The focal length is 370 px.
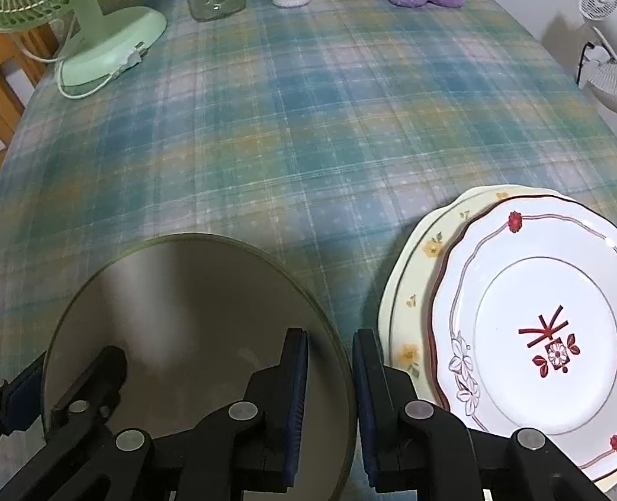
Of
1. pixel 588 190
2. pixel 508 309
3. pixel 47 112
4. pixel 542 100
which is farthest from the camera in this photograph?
pixel 47 112

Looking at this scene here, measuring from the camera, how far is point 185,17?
41.1cm

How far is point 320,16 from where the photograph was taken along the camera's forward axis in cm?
38.7

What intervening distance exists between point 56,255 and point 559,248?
378 millimetres

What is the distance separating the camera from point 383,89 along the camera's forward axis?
31.7cm

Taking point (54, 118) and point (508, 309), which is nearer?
point (508, 309)

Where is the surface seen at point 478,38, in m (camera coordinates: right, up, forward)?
(0.210, 0.268, 0.366)

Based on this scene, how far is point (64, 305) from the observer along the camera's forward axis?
0.765ft

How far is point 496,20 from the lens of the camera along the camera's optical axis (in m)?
0.392

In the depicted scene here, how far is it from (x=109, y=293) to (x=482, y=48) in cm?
44.9

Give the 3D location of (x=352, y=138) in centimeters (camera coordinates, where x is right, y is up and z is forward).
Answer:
(3.6, 9.2, 28.9)

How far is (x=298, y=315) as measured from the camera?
0.398ft

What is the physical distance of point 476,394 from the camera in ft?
0.522

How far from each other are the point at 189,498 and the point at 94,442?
0.192ft

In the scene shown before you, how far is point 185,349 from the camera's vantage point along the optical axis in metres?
0.150

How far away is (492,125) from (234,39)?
299mm

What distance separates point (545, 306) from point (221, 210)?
0.762 ft

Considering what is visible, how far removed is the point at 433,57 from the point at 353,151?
0.176 meters

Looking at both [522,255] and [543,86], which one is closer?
[522,255]

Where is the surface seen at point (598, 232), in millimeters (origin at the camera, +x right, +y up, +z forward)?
(190, 11, 184)

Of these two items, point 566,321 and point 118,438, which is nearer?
point 118,438

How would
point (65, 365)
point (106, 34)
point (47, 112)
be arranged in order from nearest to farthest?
1. point (65, 365)
2. point (47, 112)
3. point (106, 34)

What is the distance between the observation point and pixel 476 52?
35.0cm
